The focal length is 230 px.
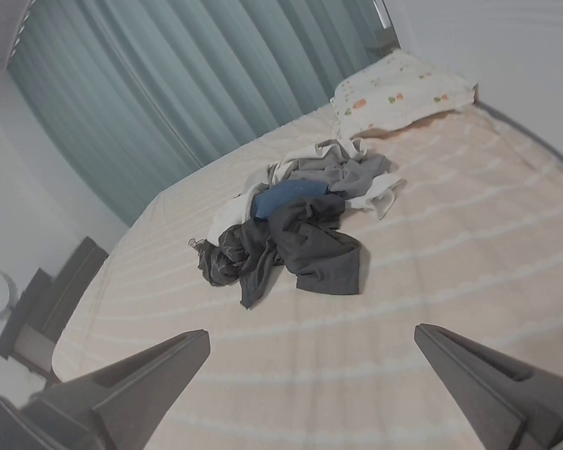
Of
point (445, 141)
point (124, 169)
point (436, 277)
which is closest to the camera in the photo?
point (436, 277)

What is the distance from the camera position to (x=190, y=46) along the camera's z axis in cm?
125.8

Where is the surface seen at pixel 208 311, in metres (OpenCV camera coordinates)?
(-0.159, 0.186, 0.467)

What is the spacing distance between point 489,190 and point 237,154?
1220 mm

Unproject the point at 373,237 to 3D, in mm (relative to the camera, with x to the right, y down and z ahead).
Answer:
(158, 22, 372)

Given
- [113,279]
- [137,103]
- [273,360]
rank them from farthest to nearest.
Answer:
1. [137,103]
2. [113,279]
3. [273,360]

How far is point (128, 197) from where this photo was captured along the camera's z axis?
7.770 ft

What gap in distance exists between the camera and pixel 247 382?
0.30 meters

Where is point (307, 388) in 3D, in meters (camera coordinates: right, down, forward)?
(0.030, 0.212, 0.255)

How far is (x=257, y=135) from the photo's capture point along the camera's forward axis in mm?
1667

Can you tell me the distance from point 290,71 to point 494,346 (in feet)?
5.34

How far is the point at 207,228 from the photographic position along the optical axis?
0.76 m

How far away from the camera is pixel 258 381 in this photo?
0.30 metres

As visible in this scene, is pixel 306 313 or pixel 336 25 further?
pixel 336 25

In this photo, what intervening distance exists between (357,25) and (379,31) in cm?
15.6

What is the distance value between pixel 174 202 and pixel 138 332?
2.876 ft

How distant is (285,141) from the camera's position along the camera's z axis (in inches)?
38.93

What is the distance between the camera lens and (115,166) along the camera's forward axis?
2.08m

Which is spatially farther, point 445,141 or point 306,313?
point 445,141

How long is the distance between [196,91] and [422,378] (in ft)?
6.24

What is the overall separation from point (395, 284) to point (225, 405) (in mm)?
317

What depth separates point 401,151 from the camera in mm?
489
